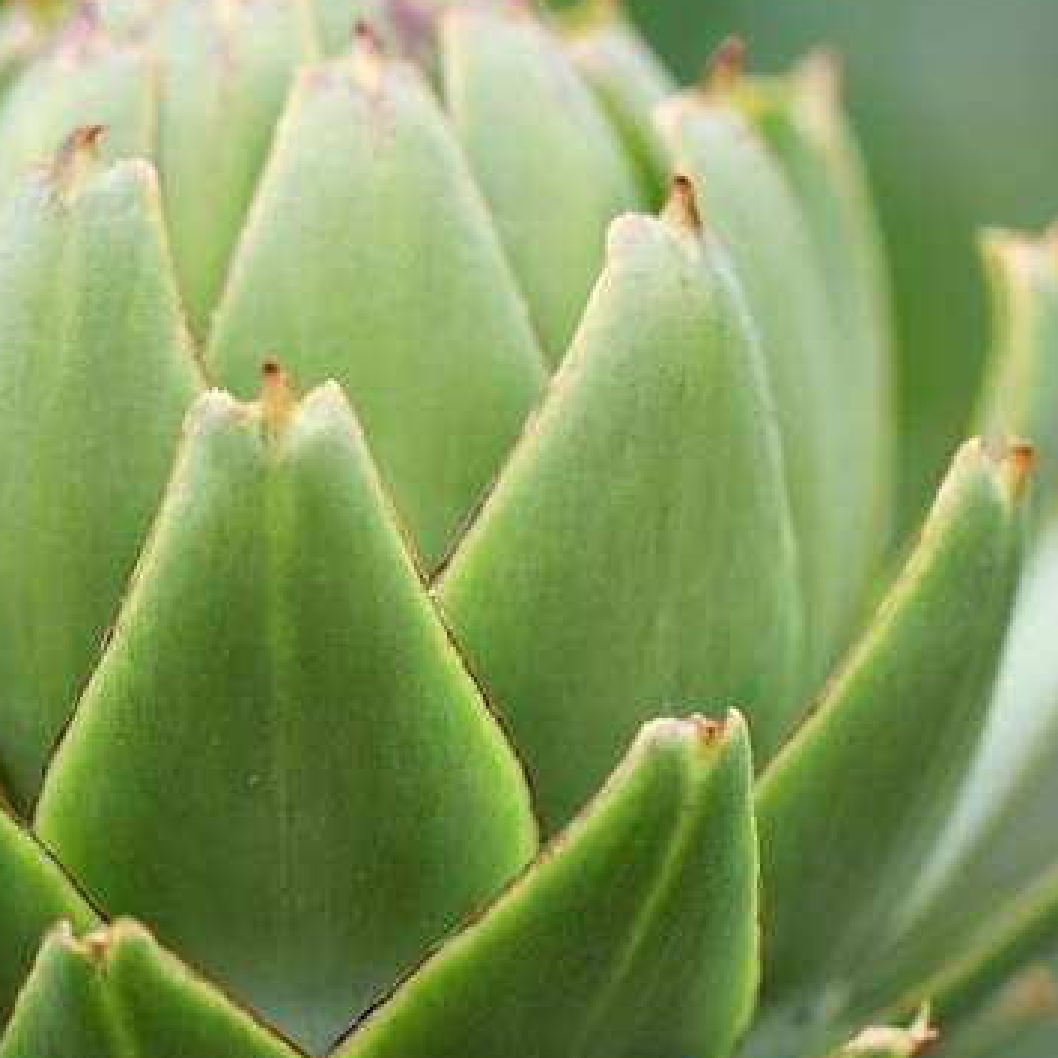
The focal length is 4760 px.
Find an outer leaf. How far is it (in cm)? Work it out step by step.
Pixel: (40, 445)
Edge pixels: (10, 785), (87, 135)
Size in the image = √((87 - 10)² + (785 - 135)²) = 655 px
Physical size ≈ 3.4 cm
Depth = focal length × physical size / size in the image = 4760 × 3.4 / 655 = 24.7 cm
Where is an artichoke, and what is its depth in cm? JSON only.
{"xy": [287, 672], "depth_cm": 24.1}
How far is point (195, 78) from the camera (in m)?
0.263
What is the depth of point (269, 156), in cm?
25.7
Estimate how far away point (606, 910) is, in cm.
24.2
